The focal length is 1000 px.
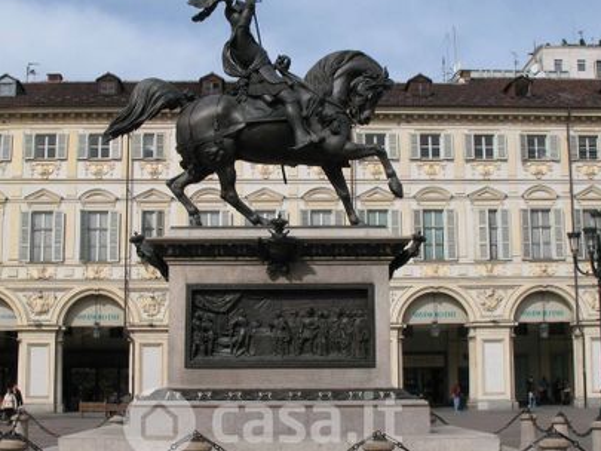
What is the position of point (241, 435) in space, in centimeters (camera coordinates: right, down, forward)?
(-78, 275, 1307)

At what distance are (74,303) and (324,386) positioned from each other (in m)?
31.1

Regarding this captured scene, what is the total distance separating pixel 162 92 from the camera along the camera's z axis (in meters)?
15.2

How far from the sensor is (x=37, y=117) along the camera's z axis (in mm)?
44347

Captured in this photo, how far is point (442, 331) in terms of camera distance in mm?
48101

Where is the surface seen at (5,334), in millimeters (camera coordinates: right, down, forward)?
(-13756, 5081, 46070)

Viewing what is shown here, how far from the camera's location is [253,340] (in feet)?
45.7

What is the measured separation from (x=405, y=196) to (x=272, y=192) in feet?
19.1

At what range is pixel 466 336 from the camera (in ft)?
157

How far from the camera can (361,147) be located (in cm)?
1459

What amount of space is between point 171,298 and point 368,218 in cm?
3035

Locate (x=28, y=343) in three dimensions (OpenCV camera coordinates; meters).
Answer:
(-11.69, 5.08, 42.61)

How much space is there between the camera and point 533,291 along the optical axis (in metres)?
44.0

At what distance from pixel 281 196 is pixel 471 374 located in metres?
11.4

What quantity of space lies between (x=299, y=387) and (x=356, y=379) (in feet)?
2.66

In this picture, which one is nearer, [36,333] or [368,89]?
[368,89]

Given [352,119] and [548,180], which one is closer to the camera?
[352,119]

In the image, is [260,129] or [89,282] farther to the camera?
[89,282]

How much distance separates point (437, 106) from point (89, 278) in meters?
17.2

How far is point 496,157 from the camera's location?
4532cm

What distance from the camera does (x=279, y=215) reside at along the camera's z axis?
1500cm
